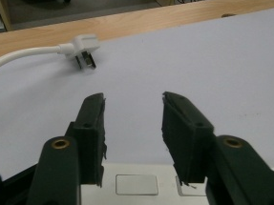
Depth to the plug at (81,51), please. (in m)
0.226 m
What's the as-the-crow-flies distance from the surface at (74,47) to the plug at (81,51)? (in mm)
9 mm
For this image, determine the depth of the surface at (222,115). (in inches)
9.2 in
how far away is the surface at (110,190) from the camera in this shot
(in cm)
14.5 cm
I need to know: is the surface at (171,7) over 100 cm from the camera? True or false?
False
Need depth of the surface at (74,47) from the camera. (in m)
0.223 m
